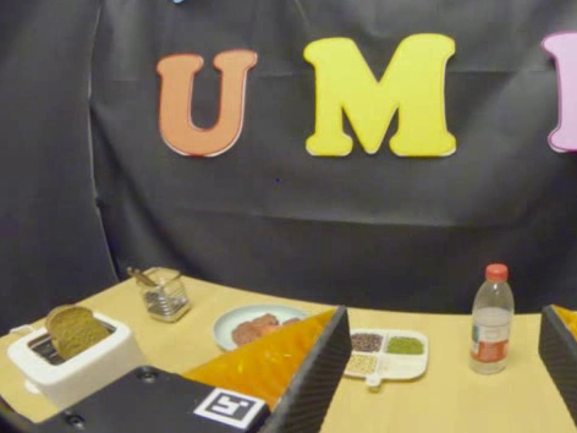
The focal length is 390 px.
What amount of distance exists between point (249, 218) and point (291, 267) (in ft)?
0.566

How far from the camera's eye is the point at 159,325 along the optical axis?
79.2cm

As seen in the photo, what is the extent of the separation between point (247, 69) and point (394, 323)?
2.476ft

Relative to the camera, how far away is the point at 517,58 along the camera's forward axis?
646 millimetres

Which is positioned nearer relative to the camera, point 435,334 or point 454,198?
point 435,334

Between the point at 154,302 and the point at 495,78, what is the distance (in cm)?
91.4

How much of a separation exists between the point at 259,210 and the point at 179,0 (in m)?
0.724

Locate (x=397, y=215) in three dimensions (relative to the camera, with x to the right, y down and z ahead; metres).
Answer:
(0.244, -0.001, 0.862)

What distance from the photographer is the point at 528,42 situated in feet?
2.045

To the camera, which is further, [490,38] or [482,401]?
[490,38]

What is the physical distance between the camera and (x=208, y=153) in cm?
103.4

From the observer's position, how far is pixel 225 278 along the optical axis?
1.109 meters

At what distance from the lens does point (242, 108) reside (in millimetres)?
968

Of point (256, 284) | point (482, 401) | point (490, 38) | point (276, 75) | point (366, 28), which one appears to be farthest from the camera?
point (256, 284)

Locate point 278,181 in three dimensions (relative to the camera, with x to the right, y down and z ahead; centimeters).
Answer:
(-2.6, -9.5, 96.8)

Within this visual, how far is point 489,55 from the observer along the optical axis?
26.54 inches

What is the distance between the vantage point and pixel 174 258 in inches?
46.51

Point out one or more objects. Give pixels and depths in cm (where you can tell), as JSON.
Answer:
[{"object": "wooden table", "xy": [461, 423], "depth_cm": 44.7}, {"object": "small glass jar", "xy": [164, 294]}, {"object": "red cap", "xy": [496, 272], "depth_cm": 48.4}, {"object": "brown bread slice", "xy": [76, 328]}]
